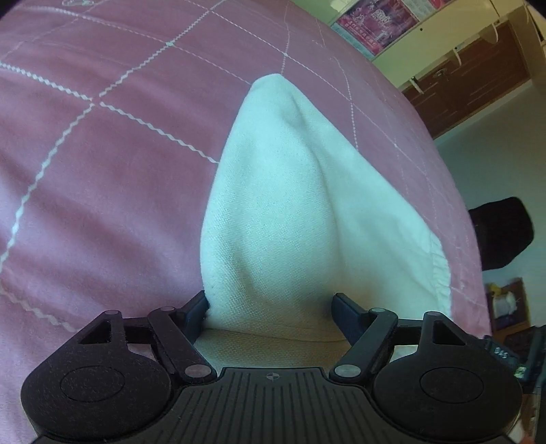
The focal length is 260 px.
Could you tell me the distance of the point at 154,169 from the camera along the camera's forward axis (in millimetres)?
157

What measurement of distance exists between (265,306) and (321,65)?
483mm

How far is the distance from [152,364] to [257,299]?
8.5cm

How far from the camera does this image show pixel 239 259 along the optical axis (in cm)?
14.8

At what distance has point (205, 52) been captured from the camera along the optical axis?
0.792 feet

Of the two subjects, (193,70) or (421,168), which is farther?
(421,168)

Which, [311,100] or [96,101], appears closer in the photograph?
[96,101]

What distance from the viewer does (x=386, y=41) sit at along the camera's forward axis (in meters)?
1.269

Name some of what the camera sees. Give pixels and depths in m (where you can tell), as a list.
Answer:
- white pants (283,205)
- pink bedspread (102,171): 0.133 m

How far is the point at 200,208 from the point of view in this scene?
0.546 ft

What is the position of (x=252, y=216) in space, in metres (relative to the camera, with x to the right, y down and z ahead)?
(-0.012, -0.013, 0.163)

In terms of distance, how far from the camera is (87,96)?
138 millimetres

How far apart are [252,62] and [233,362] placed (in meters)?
0.344

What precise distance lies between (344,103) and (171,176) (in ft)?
1.219

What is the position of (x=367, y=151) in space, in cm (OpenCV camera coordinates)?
(15.8, -14.1, 38.5)

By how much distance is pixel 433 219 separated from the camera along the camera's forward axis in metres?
0.497

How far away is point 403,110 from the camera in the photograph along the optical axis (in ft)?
2.905

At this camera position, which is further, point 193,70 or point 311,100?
point 311,100
